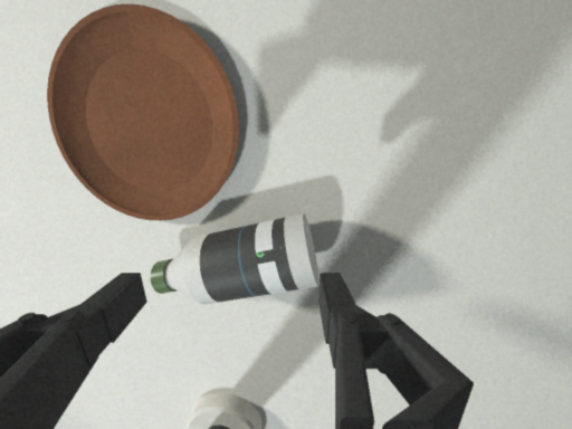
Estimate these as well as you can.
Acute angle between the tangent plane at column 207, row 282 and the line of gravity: 87 deg
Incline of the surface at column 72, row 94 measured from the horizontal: 22 deg
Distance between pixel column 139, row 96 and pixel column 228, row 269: 6.6 inches
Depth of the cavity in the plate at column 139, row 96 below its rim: 0.4 inches
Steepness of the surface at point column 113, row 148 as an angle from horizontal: 0 deg
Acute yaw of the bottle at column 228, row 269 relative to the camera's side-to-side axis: 14 deg
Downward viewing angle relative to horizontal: 73 deg
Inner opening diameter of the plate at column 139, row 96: 6.4 inches
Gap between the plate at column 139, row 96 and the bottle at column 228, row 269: 0.9 inches
